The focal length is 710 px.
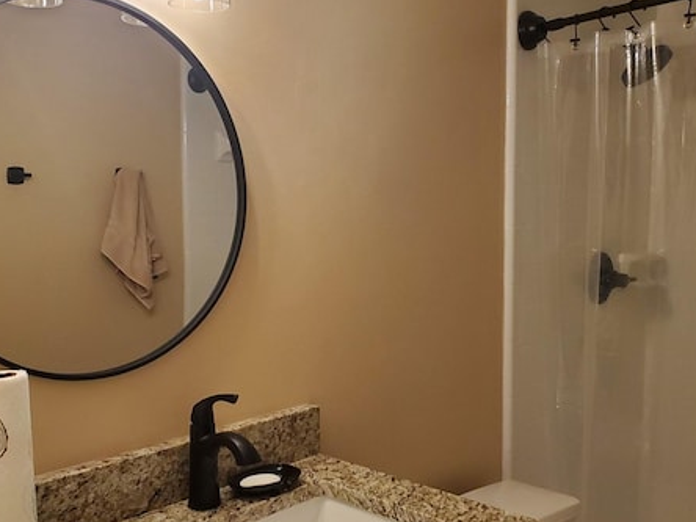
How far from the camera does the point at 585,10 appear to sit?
245 centimetres

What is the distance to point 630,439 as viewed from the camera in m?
2.23

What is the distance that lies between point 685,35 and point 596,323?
0.85 metres

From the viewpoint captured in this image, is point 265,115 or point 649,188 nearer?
point 265,115

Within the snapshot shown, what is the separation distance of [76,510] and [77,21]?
83 centimetres

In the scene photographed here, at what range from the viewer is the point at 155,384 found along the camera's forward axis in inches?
52.9

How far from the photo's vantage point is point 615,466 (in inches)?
87.9

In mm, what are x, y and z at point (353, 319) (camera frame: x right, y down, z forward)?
(13, 142, 1739)

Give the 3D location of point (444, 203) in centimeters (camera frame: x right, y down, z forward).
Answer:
(27, -16, 200)

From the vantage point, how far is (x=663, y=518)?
2200 mm

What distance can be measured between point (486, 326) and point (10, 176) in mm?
1438

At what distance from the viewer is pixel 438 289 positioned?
6.52 ft

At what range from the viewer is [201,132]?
1.40m

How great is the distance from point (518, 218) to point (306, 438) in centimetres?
104

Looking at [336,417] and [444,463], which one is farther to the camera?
[444,463]

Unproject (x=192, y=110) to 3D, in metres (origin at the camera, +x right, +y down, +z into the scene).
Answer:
(-0.30, -0.29, 1.39)

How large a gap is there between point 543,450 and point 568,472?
10 centimetres

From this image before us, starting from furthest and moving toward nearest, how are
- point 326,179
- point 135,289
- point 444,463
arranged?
1. point 444,463
2. point 326,179
3. point 135,289

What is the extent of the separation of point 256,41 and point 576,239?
1217 mm

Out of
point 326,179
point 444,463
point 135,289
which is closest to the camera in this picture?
point 135,289

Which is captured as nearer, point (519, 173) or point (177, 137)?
point (177, 137)

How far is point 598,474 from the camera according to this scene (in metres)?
2.21

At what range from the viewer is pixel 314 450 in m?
1.60
